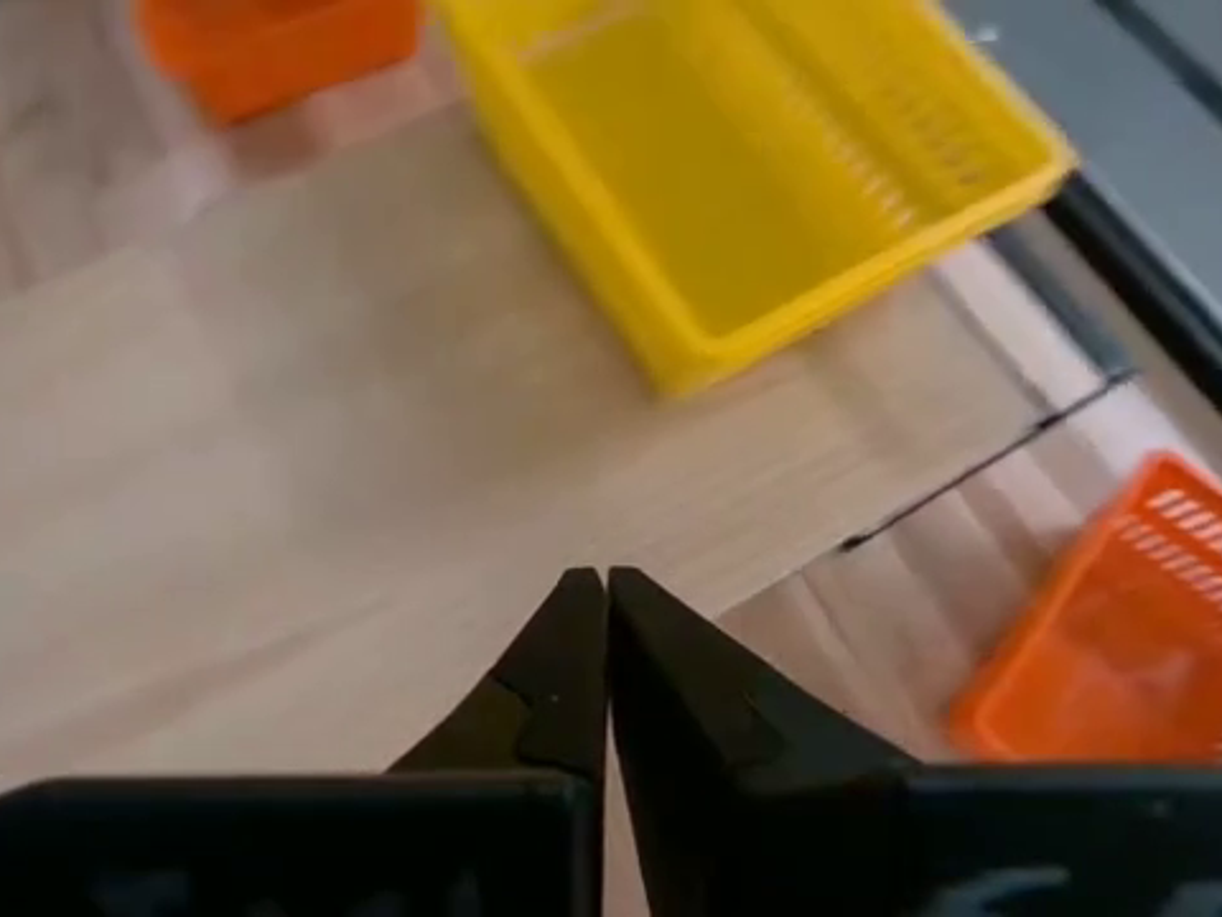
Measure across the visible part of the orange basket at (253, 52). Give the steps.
Physical size ≈ 12.9 cm
Opposite edges: (156, 61), (393, 61)
Size in the image = 393 − 156 = 237 px
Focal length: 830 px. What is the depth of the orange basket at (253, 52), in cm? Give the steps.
Depth = focal length × physical size ÷ size in the image = 830 × 12.9 ÷ 237 = 45.2 cm
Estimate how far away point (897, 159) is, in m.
0.247
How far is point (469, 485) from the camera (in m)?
0.246
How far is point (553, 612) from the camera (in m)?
0.089
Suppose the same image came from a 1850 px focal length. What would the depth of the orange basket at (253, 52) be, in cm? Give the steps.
Depth = focal length × physical size ÷ size in the image = 1850 × 12.9 ÷ 237 = 100.7 cm
